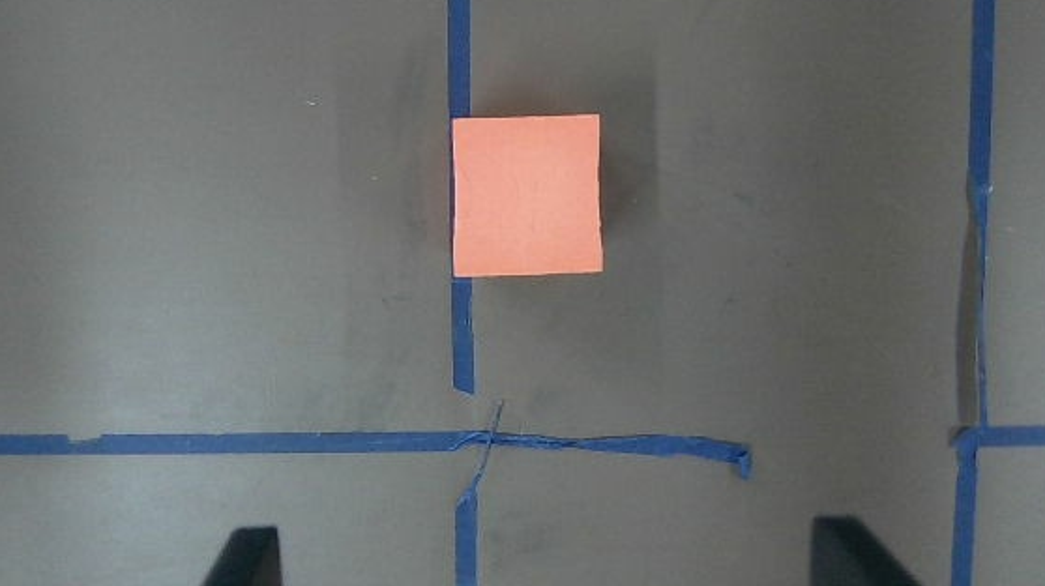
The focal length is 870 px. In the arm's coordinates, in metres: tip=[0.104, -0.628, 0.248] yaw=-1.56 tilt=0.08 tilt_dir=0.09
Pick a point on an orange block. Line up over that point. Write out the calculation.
Orange block: at (529, 171)
Where the gripper would land: (510, 337)
Offset right in the image ≈ 0.008 m
Offset up in the image ≈ 0.076 m
Image right, in the arm's axes = (cos(yaw), sin(yaw)) = (cos(-1.56), sin(-1.56)) = (0.011, -1.000)
Image up, in the arm's axes = (-sin(yaw), cos(yaw)) = (1.000, 0.011)
Move = offset right × image right + offset up × image up = 0.008 × (0.011, -1.000) + 0.076 × (1.000, 0.011) = (0.076, -0.007) m
New position = tip + move = (0.104, -0.628) + (0.076, -0.007) = (0.180, -0.635) m
Length of the move = √(0.076² + (-0.007)²) = 0.076 m
Lined up before moving (within 0.02 m)? 0.076 ≥ 0.02, so no
